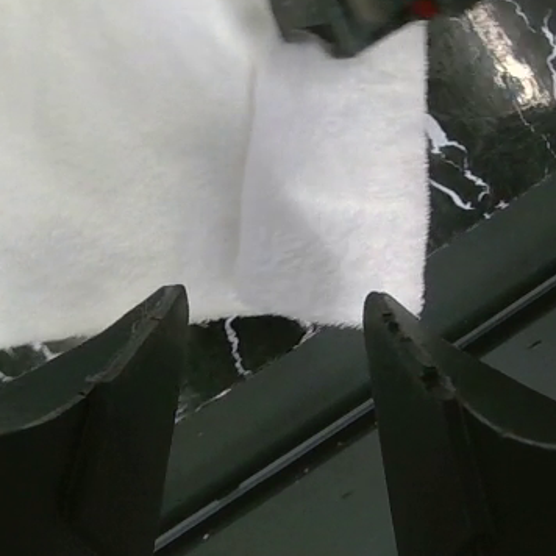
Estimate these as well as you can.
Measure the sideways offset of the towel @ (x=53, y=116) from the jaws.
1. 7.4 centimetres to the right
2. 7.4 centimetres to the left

2

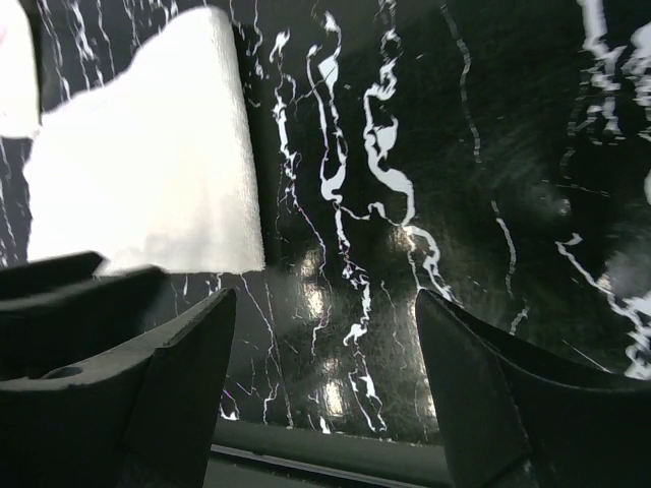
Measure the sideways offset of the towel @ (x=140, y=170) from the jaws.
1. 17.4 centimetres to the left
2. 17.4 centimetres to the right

1

